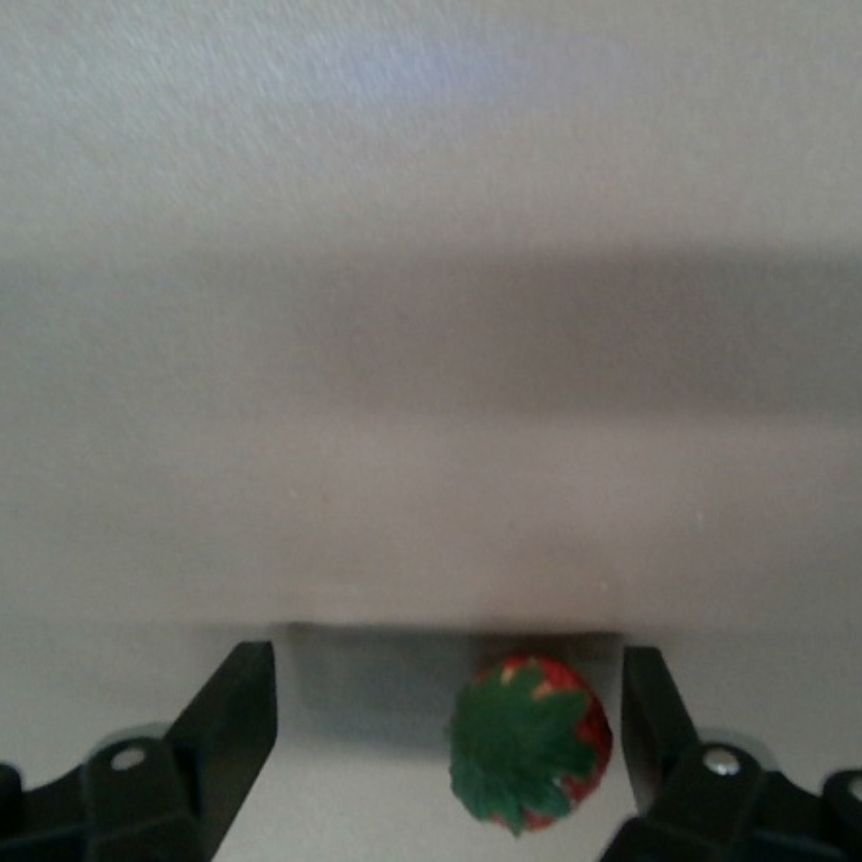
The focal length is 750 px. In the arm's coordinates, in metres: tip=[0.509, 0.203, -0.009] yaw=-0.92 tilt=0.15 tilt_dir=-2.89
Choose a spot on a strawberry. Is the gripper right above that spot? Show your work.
Strawberry: at (527, 729)
Where the gripper would land: (455, 674)
Error right in the picture ≈ 0.017 m
Error up in the picture ≈ 0.009 m, after correcting for the viewing angle (in raw pixels, the point is below the landing spot)
Picture right, in the arm's axes = (cos(yaw), sin(yaw)) = (cos(-0.92), sin(-0.92)) = (0.606, -0.796)
Picture up, in the arm's axes = (-sin(yaw), cos(yaw)) = (0.796, 0.606)
Move = error right × picture right + error up × picture up = 0.017 × (0.606, -0.796) + 0.009 × (0.796, 0.606) = (0.017, -0.008) m
Goal = tip + move = (0.509, 0.203) + (0.017, -0.008) = (0.526, 0.195) m
Distance to move = √(0.017² + (-0.008)²) = 0.019 m
Lined up (within 0.02 m)? 0.019 < 0.02, so yes
